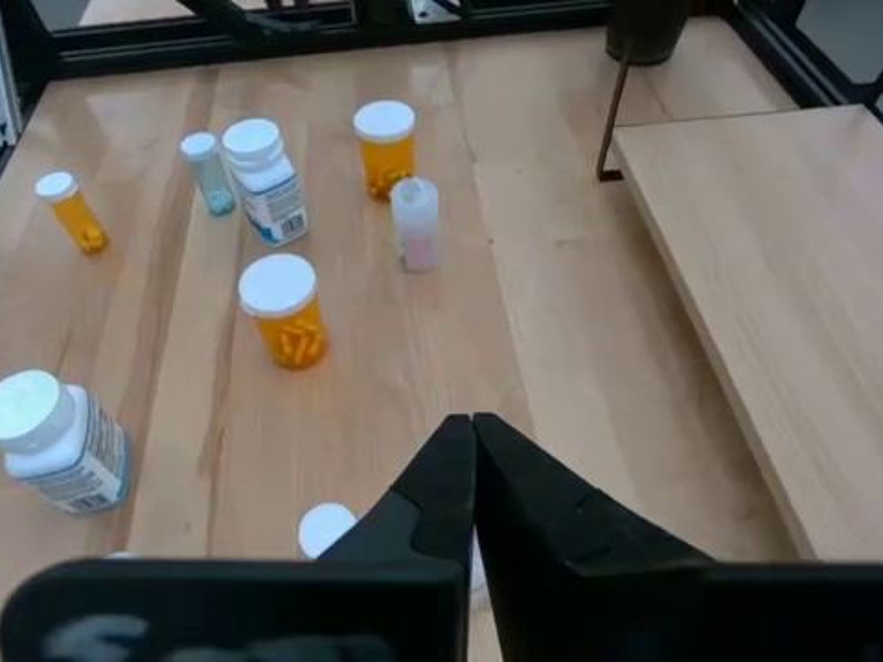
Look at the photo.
Query: If a robot correctly reported which side of the bottle seen at <63, 442> the white cap seen at <280, 282> is on, what did it report, right or left?
Result: right
Query: Moving the white cap seen at <280, 282> which way, left or right, would make it less off-centre in the picture?
Result: right
Query: Camera's-eye view: which sideways move, left or right, would carry the gripper clear of the bottle seen at <63, 442>?
Result: right
